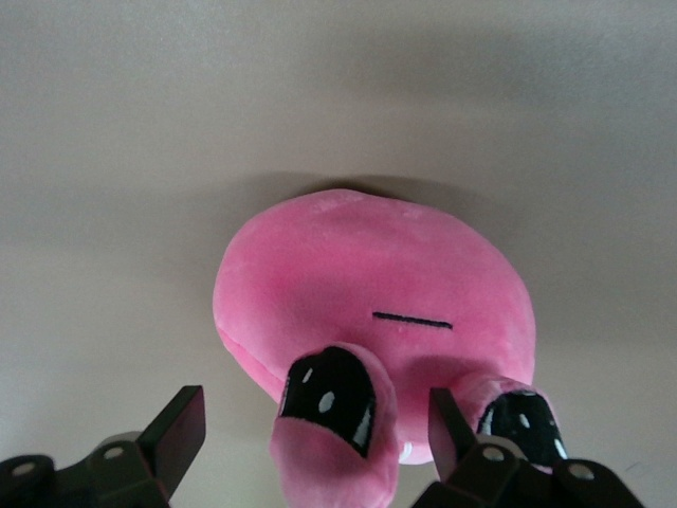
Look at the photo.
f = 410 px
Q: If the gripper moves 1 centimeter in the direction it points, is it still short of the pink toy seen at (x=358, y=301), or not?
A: Yes
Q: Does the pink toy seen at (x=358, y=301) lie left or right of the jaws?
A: right
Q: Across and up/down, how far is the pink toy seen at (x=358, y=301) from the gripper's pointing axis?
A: 17 mm to the right / 42 mm up
